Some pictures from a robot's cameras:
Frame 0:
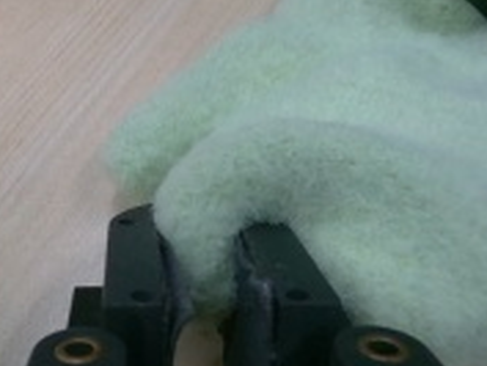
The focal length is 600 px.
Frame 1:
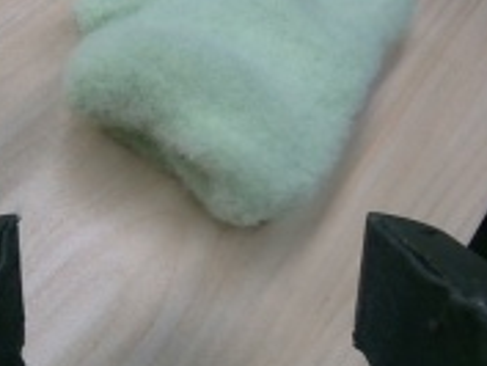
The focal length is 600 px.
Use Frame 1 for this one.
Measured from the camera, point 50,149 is 15 cm away.
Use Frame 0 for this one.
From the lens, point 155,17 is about 17 cm away.
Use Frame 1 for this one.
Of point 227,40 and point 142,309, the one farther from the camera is point 227,40.
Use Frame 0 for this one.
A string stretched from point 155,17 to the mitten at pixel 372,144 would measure 10 cm.
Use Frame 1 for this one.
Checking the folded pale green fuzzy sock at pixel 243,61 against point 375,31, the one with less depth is the folded pale green fuzzy sock at pixel 243,61.
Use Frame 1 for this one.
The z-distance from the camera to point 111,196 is 15 cm.
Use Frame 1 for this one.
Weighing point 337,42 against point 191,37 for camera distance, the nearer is point 191,37.
